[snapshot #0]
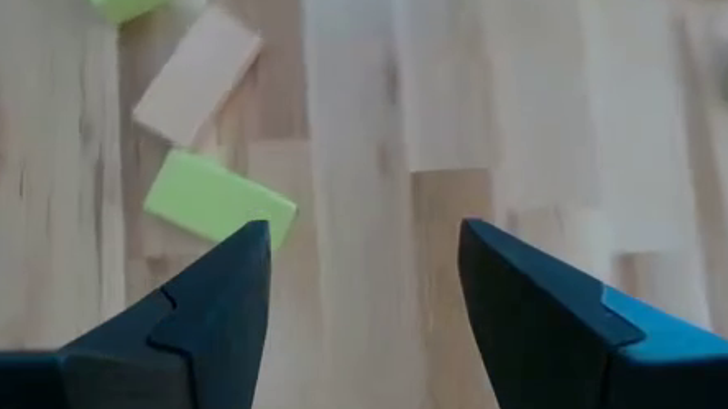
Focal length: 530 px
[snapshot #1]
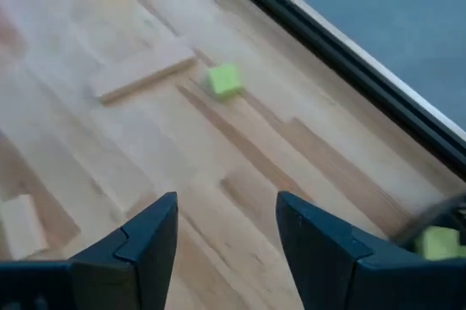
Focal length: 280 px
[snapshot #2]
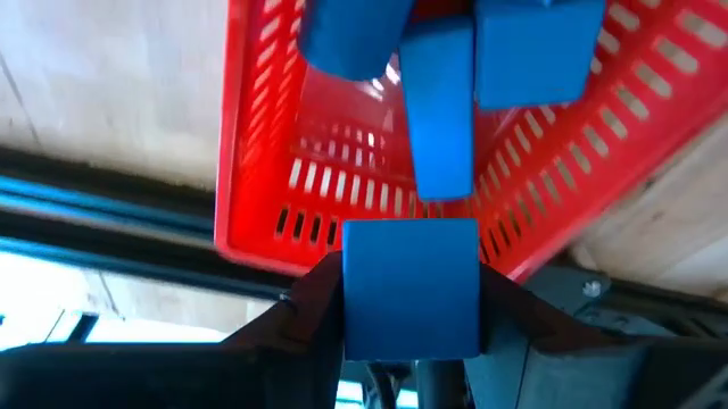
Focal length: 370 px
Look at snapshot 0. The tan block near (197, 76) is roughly 3.3 cm across.
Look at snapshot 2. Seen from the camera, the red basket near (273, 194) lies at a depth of 16.3 cm.
